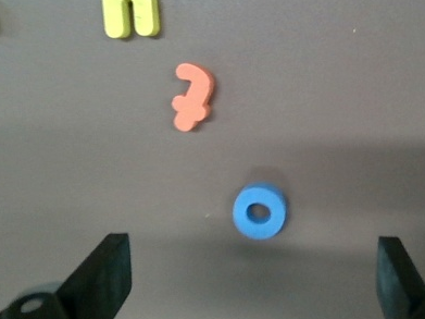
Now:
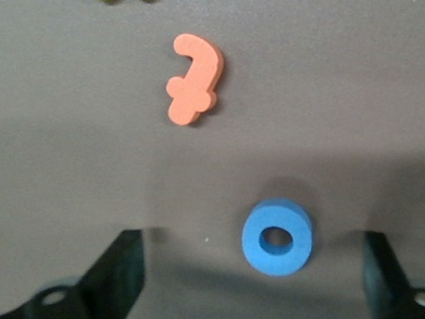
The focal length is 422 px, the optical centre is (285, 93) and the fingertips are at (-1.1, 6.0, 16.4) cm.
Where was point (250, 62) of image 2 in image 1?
[235, 81]
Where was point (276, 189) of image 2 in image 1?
[259, 175]
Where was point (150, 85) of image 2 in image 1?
[159, 102]
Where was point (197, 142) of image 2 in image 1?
[196, 143]
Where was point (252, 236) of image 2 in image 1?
[241, 211]
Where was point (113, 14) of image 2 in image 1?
[128, 49]
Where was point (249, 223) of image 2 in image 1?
[238, 201]
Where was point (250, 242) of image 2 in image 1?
[239, 215]
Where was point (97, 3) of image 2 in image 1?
[116, 41]
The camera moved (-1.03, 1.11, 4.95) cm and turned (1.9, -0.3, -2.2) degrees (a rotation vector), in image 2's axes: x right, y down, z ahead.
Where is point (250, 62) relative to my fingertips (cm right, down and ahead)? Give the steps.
In image 1: (235, 81)
Lens distortion: small
Corrected for the turn = (235, 81) rotated by (-1.9, 0.3, 2.2) degrees = (237, 93)
Parallax in y = 93 - 62 = 31 px
Pixels from centre = 93 - 93 = 0 px
Depth = (focal length * move down - pixels from centre * move ahead) / parallax = (422 * 1.11 - 0 * 4.95) / 31 = (468.42 - 0) / 31 = 468.42 / 31 = 15.1 cm
Right of the camera = (x - centre x) * depth / focal length = (250 - 285) * 15.1 / 422 = -1.3 cm
Down from the camera = (y - centre y) * depth / focal length = (62 - 93) * 15.1 / 422 = -1.1 cm
Offset = (right, down, depth) - fingertips = (-1.3, -1.1, 15.1) - (-1.1, 6.0, 16.4) = (-0.2, -7.1, -1.3) cm
Between the fingers? no
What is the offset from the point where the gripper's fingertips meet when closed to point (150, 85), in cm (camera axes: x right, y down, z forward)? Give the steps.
In image 1: (159, 102)
Lens distortion: small
Corrected for the turn = (159, 102) rotated by (-1.9, 0.3, 2.2) degrees = (161, 111)
Parallax in y = 111 - 85 = 26 px
Pixels from centre = 111 - 93 = 18 px
Depth = (focal length * move down - pixels from centre * move ahead) / parallax = (422 * 1.11 - 18 * 4.95) / 26 = (468.42 - 89.1) / 26 = 379.32 / 26 = 14.6 cm
Right of the camera = (x - centre x) * depth / focal length = (150 - 285) * 14.6 / 422 = -4.7 cm
Down from the camera = (y - centre y) * depth / focal length = (85 - 93) * 14.6 / 422 = -0.3 cm
Offset = (right, down, depth) - fingertips = (-4.7, -0.3, 14.6) - (-1.1, 6.0, 16.4) = (-3.6, -6.3, -1.8) cm
Between the fingers? no
